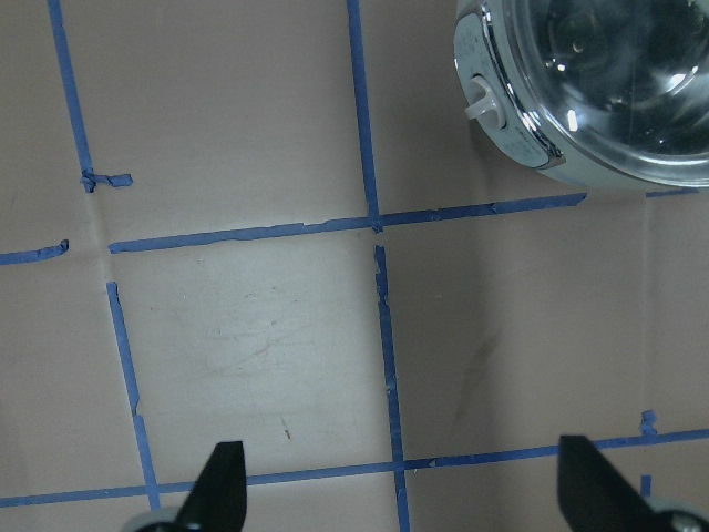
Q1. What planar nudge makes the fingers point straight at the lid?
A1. right 17.5 cm / up 17.8 cm

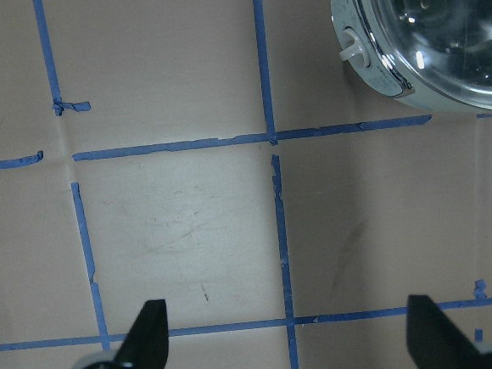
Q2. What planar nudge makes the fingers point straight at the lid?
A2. right 17.6 cm / up 18.0 cm

